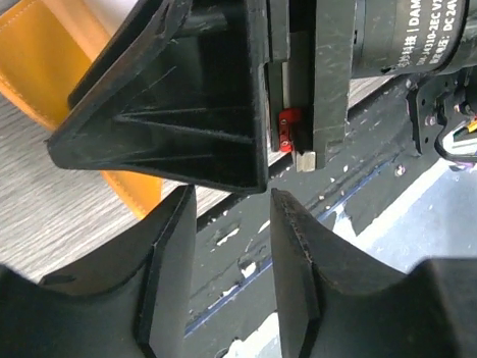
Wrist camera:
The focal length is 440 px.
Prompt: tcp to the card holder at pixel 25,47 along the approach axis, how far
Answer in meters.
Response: 0.059 meters

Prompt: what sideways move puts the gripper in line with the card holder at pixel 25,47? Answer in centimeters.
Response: left 8.1 centimeters

